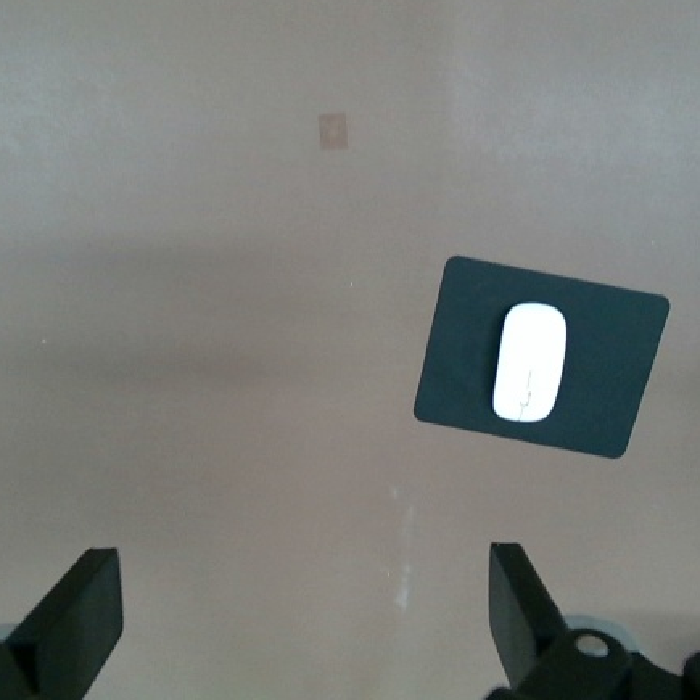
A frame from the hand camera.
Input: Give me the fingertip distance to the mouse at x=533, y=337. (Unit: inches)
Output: 17 inches
